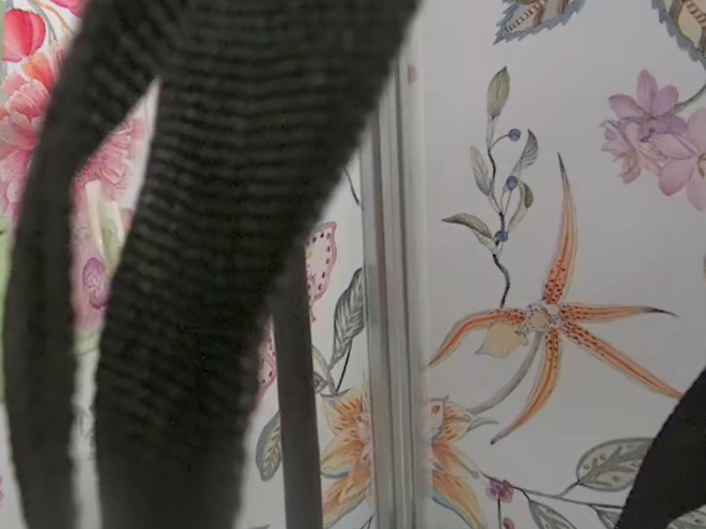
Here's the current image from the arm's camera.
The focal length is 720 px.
the spot at (704, 127) vs the spot at (362, 289) nearer:
the spot at (704, 127)
distance between the spot at (576, 508) and the spot at (443, 104):
342 mm
the spot at (576, 508) camera range:
722 mm
range to the spot at (443, 104):
678 mm
distance between the spot at (333, 331) and the spot at (492, 328):
135 mm
range the spot at (362, 289) to the spot at (433, 371):
101 mm
